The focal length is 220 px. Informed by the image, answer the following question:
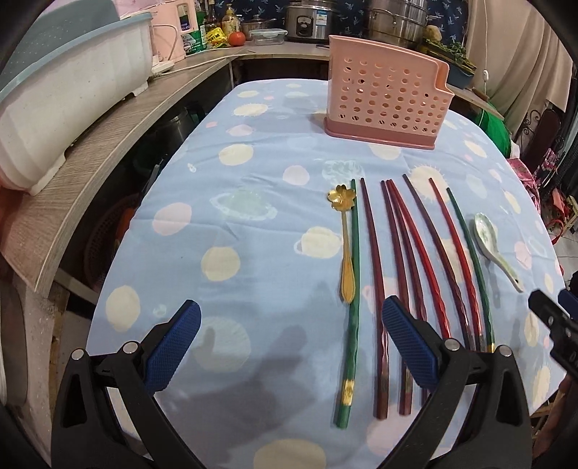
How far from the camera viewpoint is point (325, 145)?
0.279m

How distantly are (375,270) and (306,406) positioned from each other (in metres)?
0.124

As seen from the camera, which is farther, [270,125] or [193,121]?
[193,121]

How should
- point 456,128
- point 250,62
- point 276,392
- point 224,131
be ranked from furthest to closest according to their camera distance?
point 250,62 → point 456,128 → point 224,131 → point 276,392

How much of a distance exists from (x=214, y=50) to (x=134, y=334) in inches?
32.31

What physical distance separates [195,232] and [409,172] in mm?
262

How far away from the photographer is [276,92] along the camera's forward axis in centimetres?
39.7

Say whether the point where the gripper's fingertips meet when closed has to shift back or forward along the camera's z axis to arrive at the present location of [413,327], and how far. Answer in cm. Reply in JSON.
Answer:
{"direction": "back", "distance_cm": 5.4}

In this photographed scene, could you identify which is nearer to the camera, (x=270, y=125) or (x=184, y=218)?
(x=184, y=218)

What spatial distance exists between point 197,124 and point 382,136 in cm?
57.5

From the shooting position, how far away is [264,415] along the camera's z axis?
0.118 metres

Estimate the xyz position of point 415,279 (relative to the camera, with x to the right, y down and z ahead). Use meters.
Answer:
(0.111, 0.040, 0.171)

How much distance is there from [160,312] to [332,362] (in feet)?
0.473

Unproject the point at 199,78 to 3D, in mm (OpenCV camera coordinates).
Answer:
(-179, -309, 334)

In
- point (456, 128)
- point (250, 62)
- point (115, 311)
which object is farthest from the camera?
point (250, 62)

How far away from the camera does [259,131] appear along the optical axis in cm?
30.0

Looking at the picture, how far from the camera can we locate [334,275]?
0.179m

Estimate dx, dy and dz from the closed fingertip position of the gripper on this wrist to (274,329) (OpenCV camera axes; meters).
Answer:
(-0.011, 0.037, 0.024)

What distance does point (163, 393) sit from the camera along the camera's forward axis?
4.70 inches

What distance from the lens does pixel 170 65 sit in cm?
39.5

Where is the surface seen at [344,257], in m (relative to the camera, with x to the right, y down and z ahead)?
(0.047, 0.021, 0.188)

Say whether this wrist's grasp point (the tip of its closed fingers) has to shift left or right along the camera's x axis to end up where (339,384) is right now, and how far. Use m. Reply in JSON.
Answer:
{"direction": "right", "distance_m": 0.036}

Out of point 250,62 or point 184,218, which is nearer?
point 184,218

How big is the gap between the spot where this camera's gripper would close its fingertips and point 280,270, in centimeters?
5.2

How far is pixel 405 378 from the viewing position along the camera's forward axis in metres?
0.126

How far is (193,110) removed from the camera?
0.558 metres

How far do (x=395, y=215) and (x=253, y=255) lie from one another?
0.486 feet
